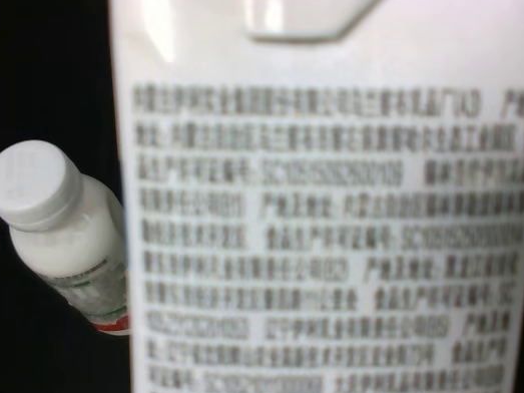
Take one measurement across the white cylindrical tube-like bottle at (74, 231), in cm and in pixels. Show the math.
Actual span ≈ 5.6 cm
Edges: (37, 273), (111, 191)
Span in the image = √((111 − 37)² + (273 − 191)²) = 110 px
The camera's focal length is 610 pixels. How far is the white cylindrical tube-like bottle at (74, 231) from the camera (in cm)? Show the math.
Depth = focal length × actual span ÷ span in the image = 610 × 5.6 ÷ 110 = 31.1 cm
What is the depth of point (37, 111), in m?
0.481
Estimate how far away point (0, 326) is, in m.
0.400
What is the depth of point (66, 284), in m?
0.315
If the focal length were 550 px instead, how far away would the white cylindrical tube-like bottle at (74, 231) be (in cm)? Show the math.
Depth = focal length × actual span ÷ span in the image = 550 × 5.6 ÷ 110 = 28.0 cm
